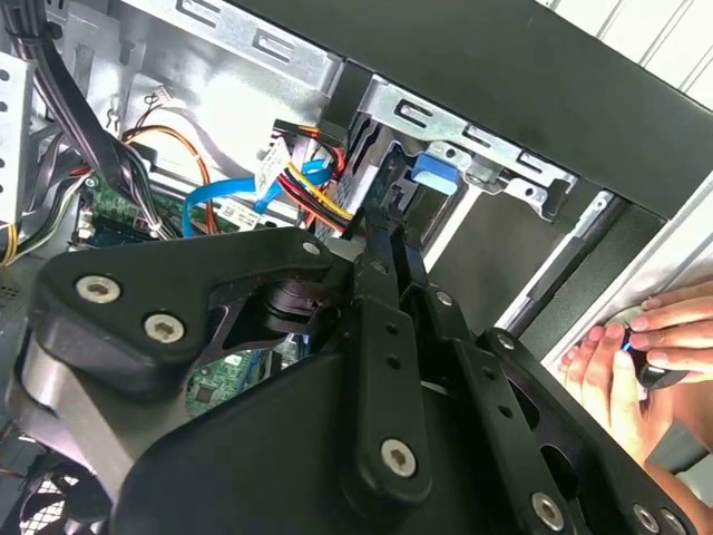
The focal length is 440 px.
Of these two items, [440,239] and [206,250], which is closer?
[206,250]

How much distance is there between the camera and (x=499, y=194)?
263 mm

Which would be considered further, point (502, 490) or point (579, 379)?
point (579, 379)

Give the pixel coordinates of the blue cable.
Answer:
(212, 191)

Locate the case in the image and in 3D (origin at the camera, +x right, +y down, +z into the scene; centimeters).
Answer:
(535, 90), at (5.6, -5.4, 13.5)

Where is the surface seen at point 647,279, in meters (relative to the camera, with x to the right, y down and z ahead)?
(0.266, 0.012, 0.397)

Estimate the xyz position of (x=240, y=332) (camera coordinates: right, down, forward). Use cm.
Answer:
(-2.7, 1.6, 10.4)

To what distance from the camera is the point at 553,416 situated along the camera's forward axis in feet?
0.327

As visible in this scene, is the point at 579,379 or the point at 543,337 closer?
the point at 543,337

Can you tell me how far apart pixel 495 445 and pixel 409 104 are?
0.340ft

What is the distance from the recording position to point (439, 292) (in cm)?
13.1

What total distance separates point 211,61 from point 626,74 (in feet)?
0.785

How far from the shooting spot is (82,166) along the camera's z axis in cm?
27.5

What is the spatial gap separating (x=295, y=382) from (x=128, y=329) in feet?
0.092

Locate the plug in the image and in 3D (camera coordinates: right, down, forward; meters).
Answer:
(273,164), at (-0.031, -0.039, 0.170)

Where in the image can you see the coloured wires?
(318,187)

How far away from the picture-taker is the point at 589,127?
5.57 inches

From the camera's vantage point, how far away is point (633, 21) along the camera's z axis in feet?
0.927

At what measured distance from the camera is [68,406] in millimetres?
67

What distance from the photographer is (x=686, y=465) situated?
6.868ft

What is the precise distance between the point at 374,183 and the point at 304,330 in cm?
8.3
